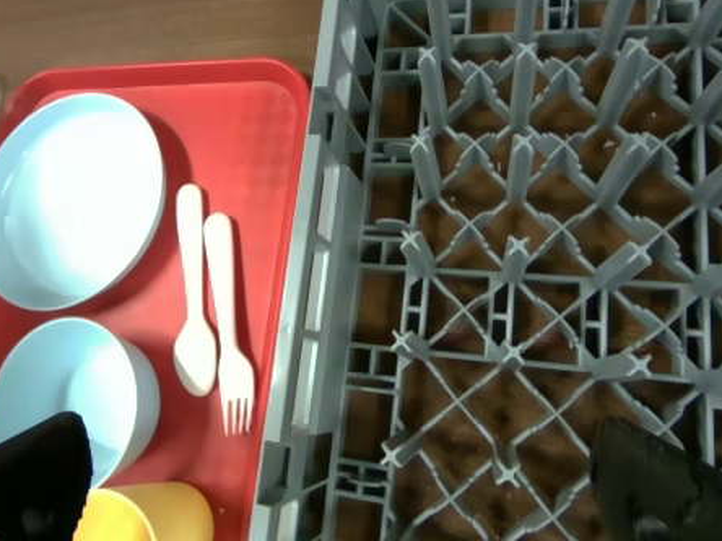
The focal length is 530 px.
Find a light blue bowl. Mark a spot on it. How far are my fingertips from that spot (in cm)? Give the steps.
Where the fingertips would meet: at (338, 440), depth ≈ 9.5 cm
Light blue bowl: at (75, 369), depth ≈ 39.0 cm
Forward = object depth − fingertip depth = 39.0 − 9.5 = 29.5 cm
Right of the fingertips ≈ -19.6 cm
Down from the fingertips ≈ 5.6 cm
Straight-line distance = √(forward² + right² + down²) = √(29.5² + (-19.6)² + 5.6²) = 35.9 cm
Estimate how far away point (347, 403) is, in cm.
33.4
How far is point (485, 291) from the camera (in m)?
0.33
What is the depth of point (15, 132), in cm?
46.0
